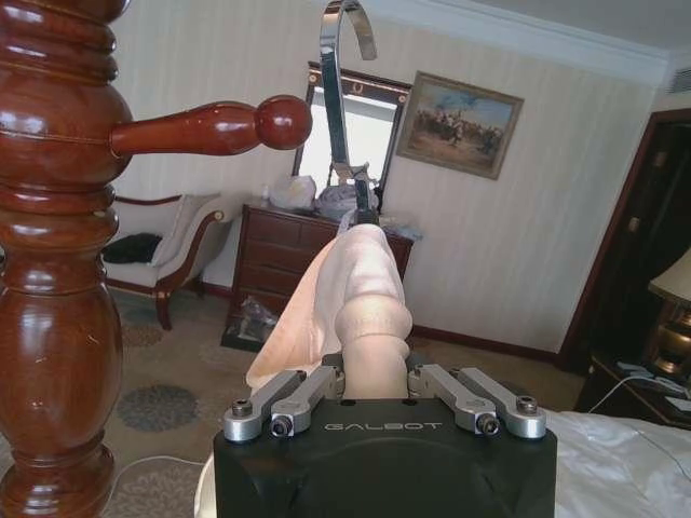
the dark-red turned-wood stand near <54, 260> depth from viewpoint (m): 0.26
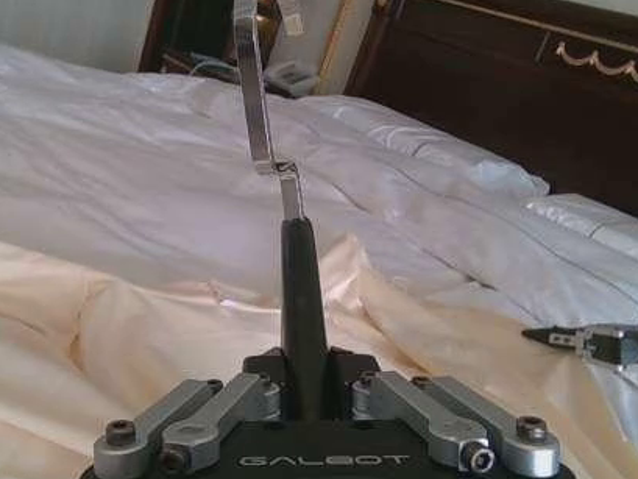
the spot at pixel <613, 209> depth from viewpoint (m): 1.77
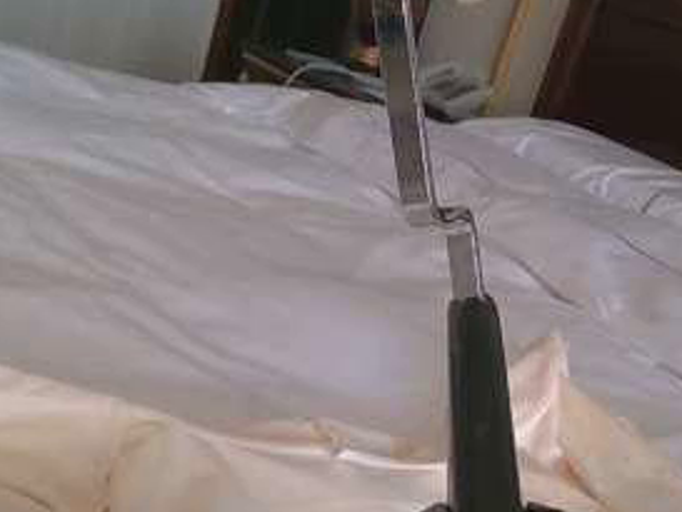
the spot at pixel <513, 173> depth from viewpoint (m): 1.61
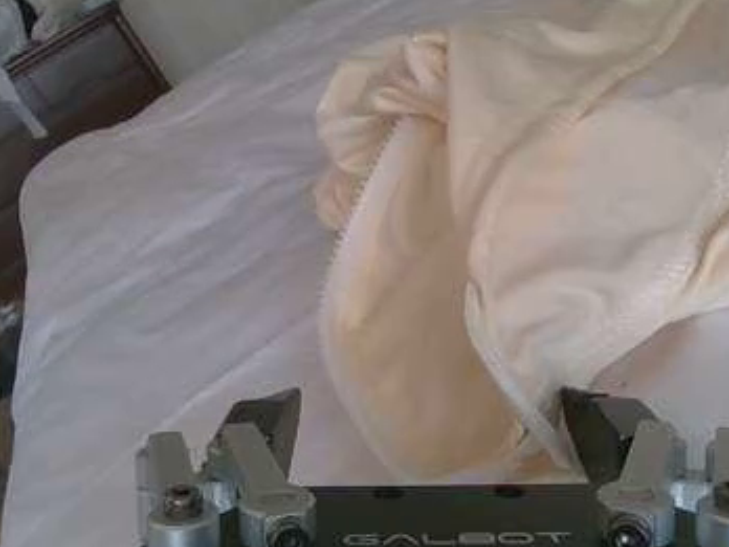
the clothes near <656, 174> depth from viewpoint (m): 0.24
